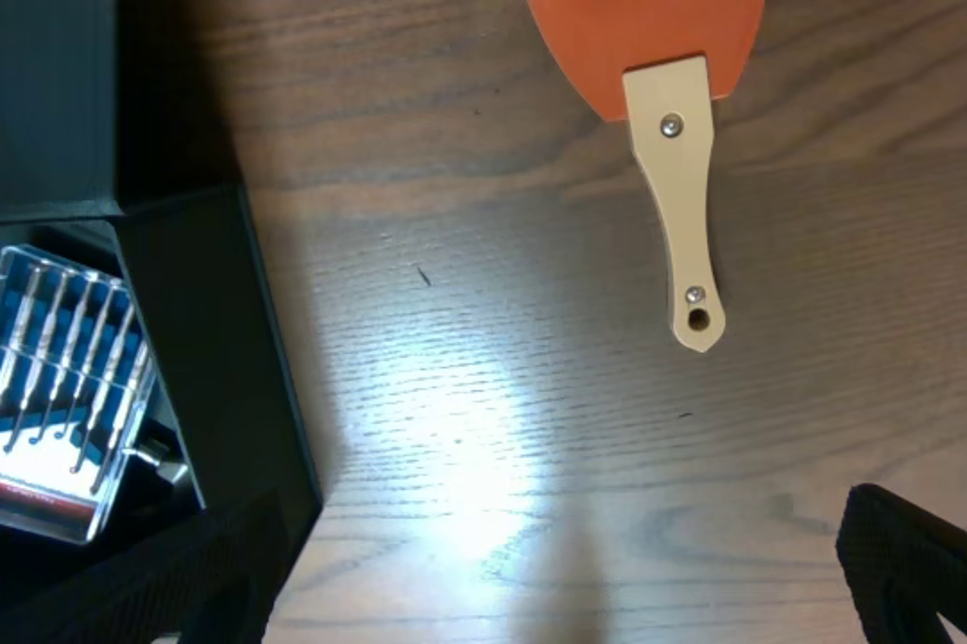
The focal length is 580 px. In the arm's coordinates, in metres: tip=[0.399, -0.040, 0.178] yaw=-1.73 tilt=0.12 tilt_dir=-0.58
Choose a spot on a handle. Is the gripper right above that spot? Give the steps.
Handle: pixel (665, 88)
Spot straight below the gripper: (542, 265)
Gap right in the picture ~ 0.049 m
Gap up in the picture ~ 0.078 m
Picture right, in the arm's axes = (cos(yaw), sin(yaw)) = (cos(-1.73), sin(-1.73)) = (-0.159, -0.987)
Picture up, in the arm's axes = (-sin(yaw), cos(yaw)) = (0.987, -0.159)
Move = gap right * picture right + gap up * picture up = 0.049 * (-0.159, -0.987) + 0.078 * (0.987, -0.159) = (0.069, -0.061) m
New position = tip + move = (0.399, -0.040) + (0.069, -0.061) = (0.468, -0.101) m
Length of the move = sqrt(0.069**2 + (-0.061)**2) = 0.092 m
Lined up (within 0.02 m)? 0.092 >= 0.02, so no
